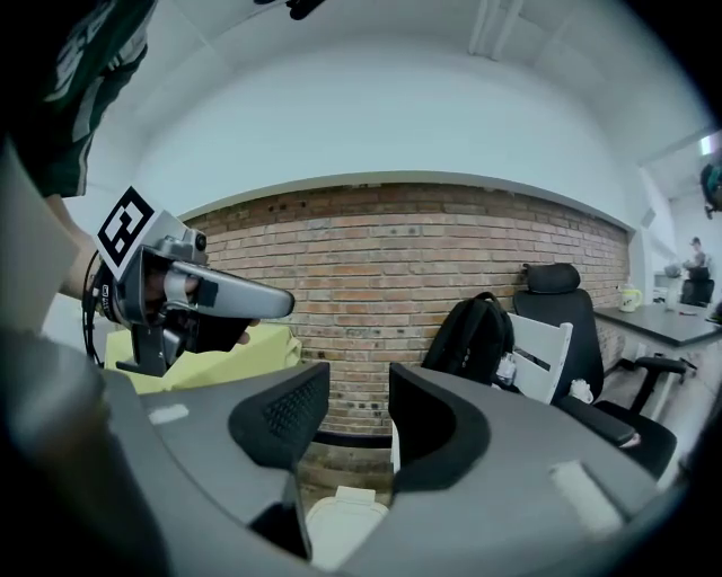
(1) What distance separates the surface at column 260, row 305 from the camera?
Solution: About 4.8 inches.
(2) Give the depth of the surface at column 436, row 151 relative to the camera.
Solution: About 23.8 inches from the camera.
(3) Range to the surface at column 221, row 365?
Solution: Estimated at 15.1 inches.
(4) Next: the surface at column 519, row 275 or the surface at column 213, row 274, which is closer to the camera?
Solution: The surface at column 213, row 274, I think.
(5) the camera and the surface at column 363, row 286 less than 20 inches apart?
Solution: No.
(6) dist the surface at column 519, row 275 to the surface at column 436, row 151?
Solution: roughly 28.9 inches
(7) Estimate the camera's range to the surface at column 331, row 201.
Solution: The depth is 31.0 inches.
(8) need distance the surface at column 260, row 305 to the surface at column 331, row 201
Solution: ~31.0 inches
